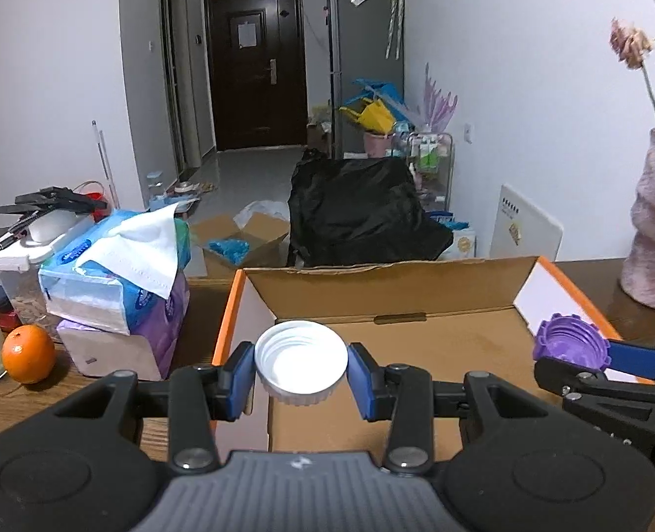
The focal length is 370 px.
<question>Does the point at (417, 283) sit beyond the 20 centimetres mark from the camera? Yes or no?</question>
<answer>yes</answer>
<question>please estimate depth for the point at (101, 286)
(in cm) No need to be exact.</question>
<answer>25 centimetres</answer>
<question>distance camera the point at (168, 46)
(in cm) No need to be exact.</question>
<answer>276 centimetres</answer>
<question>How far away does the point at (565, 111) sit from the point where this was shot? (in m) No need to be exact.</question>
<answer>0.87 metres</answer>
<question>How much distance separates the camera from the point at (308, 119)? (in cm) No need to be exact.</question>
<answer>426 centimetres</answer>
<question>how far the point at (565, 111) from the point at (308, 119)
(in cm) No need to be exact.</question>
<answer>377 centimetres</answer>
